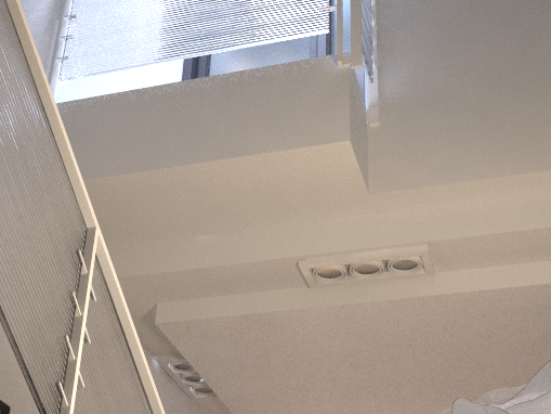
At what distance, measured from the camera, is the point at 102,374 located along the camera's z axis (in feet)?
9.84

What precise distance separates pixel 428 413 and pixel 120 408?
11.4 feet

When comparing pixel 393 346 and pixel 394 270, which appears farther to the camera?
pixel 393 346

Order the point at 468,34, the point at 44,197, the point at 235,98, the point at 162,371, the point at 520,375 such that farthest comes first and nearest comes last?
the point at 162,371
the point at 520,375
the point at 468,34
the point at 235,98
the point at 44,197

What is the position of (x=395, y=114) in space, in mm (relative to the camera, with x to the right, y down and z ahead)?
(601, -460, 4876)

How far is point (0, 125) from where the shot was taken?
103 inches

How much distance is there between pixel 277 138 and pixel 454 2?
141 cm

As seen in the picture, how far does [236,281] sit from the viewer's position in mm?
5020

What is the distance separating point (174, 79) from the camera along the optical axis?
6680 millimetres

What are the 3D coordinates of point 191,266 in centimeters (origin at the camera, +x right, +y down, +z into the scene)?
(-44, 31, 494)

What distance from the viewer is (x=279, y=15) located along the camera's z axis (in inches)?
188

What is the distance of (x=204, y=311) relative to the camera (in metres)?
5.14

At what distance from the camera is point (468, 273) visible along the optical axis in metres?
4.83

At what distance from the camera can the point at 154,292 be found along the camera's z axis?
5.15 metres

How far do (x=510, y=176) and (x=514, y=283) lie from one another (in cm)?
57

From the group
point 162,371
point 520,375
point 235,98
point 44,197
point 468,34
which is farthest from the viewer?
point 162,371

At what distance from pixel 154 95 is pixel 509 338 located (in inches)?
90.4

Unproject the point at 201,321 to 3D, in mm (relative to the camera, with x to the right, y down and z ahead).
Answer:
(-399, 618, 5147)

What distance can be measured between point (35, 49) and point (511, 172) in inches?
97.4

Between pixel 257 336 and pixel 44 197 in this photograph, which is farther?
pixel 257 336

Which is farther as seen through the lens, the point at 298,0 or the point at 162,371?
the point at 162,371

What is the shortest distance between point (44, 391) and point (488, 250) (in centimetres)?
267

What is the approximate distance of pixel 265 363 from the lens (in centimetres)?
558
